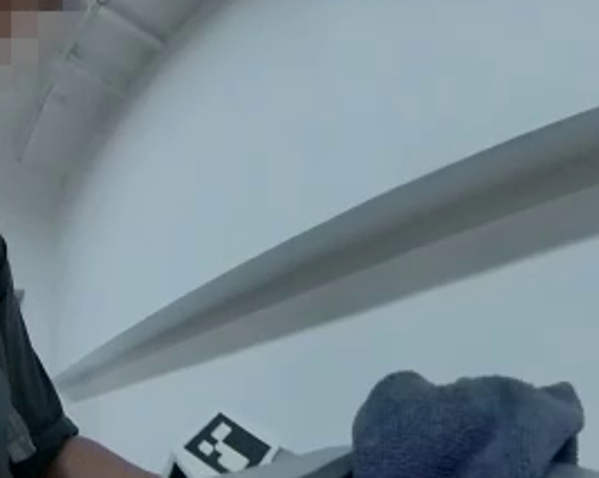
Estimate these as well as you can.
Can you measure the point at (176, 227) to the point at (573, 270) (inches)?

around 42.9 inches

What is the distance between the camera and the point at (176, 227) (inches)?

around 44.4 inches

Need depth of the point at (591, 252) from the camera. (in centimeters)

around 43.6 centimeters

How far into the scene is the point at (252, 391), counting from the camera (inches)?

around 36.8 inches

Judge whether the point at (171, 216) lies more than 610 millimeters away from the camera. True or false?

true

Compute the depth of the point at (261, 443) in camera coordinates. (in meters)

around 0.246 meters

